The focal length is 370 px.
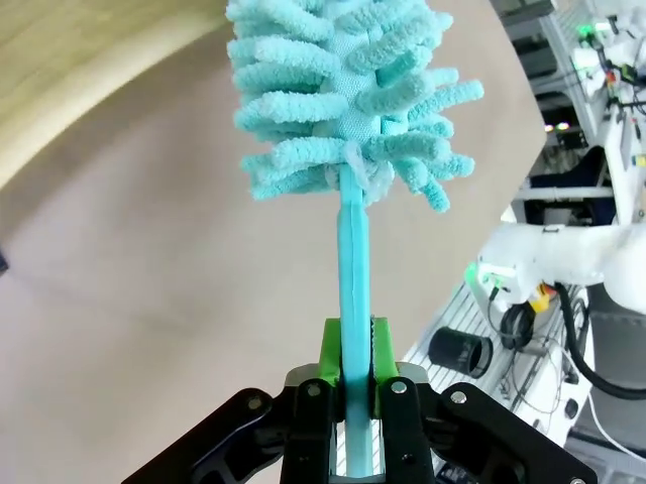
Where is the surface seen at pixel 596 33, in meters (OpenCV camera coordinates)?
(1.415, -1.118, 1.282)

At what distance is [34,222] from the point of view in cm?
22.1

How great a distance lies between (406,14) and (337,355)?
11.4cm

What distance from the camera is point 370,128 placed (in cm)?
10.8

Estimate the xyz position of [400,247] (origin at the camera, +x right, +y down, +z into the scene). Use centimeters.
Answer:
(8.9, -0.1, 42.4)

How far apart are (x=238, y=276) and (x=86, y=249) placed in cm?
13.5

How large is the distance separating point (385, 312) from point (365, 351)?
31.2cm

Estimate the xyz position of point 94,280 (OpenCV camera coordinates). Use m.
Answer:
(-0.183, 0.026, 0.252)

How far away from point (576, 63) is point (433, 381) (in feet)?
4.529

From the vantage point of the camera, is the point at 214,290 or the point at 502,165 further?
the point at 502,165

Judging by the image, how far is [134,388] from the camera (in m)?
0.271

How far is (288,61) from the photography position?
9.7 centimetres

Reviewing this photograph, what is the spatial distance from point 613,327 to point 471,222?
2.868 meters

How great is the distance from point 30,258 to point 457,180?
0.495 metres

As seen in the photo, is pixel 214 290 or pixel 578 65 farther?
pixel 578 65

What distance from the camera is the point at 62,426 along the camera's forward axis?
0.761ft

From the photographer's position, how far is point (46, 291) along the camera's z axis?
22.9 centimetres

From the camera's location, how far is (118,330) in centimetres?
26.4

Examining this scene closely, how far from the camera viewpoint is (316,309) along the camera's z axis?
366mm

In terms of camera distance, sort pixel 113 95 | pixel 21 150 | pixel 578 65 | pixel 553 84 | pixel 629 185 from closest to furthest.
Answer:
pixel 21 150 → pixel 113 95 → pixel 578 65 → pixel 553 84 → pixel 629 185

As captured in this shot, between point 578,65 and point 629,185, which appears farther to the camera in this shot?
point 629,185

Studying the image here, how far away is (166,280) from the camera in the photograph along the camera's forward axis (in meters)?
0.285

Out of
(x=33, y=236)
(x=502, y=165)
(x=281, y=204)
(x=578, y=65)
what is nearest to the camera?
(x=33, y=236)
